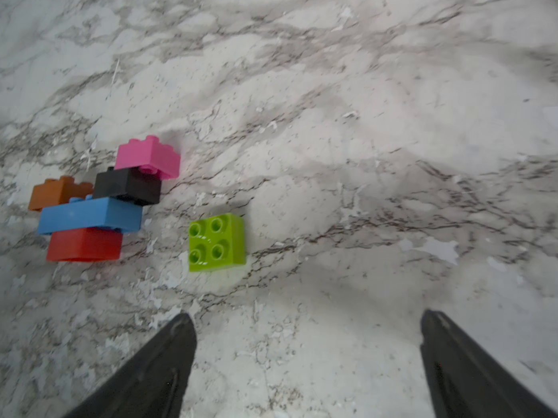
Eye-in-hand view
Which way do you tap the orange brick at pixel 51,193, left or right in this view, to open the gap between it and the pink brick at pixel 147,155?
left

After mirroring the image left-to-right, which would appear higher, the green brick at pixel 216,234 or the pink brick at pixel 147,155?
the pink brick

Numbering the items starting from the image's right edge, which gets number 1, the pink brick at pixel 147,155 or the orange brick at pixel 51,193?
the pink brick

